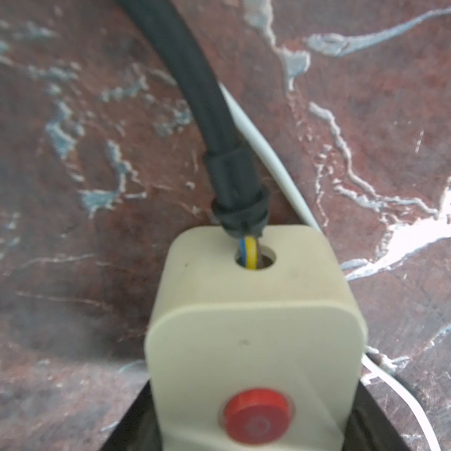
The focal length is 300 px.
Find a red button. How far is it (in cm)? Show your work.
Position in the image: (256, 413)
Endpoints: (223, 416), (290, 416)
Apparent size = 290 − 223 = 67 px
Real size ≈ 1.5 cm
Depth = focal length × real size / apparent size = 300 × 1.5 / 67 = 6.7 cm
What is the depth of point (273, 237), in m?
0.077
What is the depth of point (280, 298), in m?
0.060
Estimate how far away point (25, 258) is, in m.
0.072
